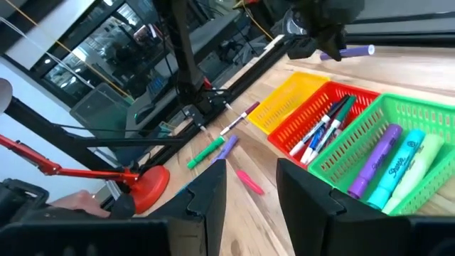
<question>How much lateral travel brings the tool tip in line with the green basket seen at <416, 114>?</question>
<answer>0.219 metres right</answer>
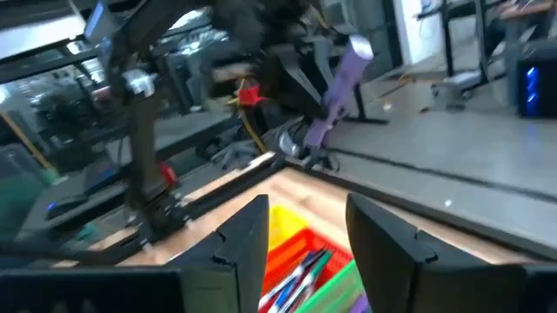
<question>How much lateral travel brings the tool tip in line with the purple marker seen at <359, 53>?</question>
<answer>0.050 metres right</answer>
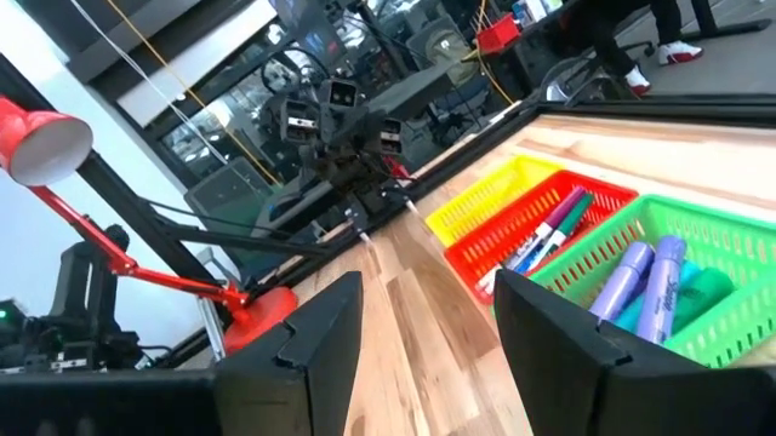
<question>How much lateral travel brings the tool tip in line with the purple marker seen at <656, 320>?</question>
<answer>0.146 metres right</answer>
